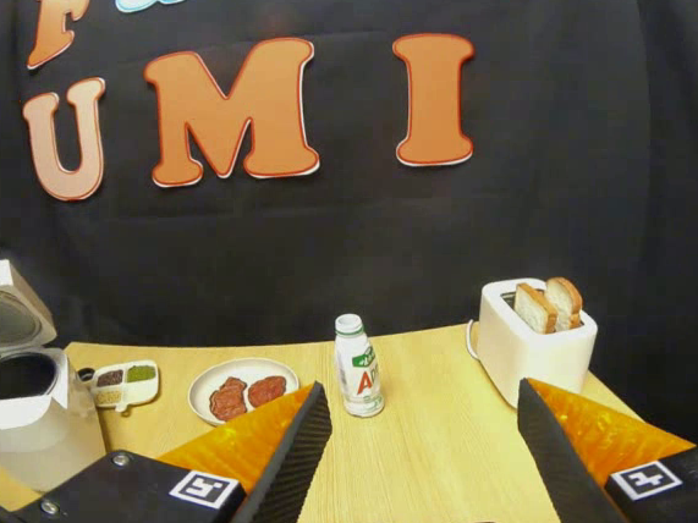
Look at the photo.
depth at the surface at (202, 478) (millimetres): 81
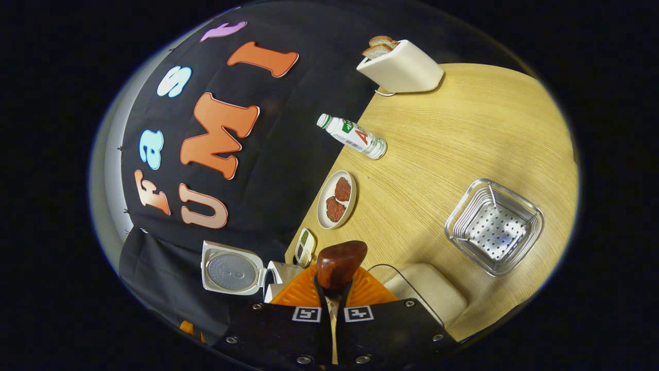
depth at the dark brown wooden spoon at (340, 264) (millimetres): 89
